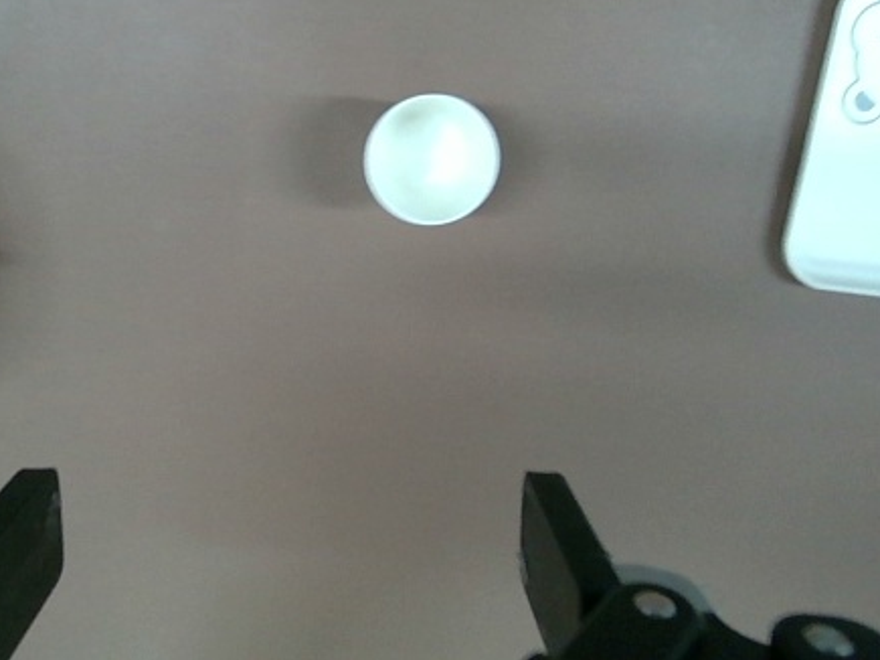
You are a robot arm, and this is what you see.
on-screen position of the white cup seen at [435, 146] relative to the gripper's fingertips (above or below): Above.
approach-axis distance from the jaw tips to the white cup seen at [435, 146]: 12 in.
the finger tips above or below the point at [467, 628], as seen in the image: Above.
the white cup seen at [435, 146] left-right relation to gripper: Right.
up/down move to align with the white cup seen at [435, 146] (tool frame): 3 in up.
